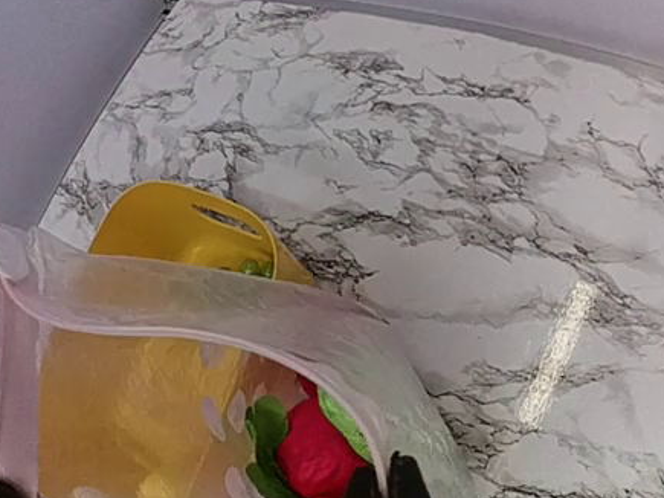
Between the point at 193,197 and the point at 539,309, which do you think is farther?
the point at 193,197

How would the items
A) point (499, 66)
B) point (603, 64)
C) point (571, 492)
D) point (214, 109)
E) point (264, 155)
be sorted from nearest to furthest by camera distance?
point (571, 492)
point (603, 64)
point (499, 66)
point (264, 155)
point (214, 109)

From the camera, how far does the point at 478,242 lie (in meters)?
0.44

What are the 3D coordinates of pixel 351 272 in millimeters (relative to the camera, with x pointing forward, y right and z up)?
(480, 18, -21)

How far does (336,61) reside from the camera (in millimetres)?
574

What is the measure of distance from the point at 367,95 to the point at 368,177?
0.10m

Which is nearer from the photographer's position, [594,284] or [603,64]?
[594,284]

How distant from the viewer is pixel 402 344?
439 millimetres

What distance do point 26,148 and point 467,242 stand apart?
25.89 inches

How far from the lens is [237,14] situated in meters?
0.68

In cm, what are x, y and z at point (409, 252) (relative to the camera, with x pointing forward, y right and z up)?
(46.4, 6.9, -0.4)

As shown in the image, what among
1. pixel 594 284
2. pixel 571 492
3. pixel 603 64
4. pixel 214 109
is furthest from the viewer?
pixel 214 109

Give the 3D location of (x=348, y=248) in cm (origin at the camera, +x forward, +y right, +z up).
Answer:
(48.9, 1.6, 0.1)

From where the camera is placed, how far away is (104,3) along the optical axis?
0.73m

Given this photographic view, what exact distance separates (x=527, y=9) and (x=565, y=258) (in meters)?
0.26

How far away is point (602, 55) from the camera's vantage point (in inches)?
17.69

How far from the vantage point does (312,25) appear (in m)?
0.61

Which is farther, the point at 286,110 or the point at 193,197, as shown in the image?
the point at 286,110

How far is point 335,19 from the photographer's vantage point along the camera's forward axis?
0.60 m

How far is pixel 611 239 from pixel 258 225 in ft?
0.95

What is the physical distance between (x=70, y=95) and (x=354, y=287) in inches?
22.74

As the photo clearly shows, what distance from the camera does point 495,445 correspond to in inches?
15.06

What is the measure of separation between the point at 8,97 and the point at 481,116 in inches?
25.70
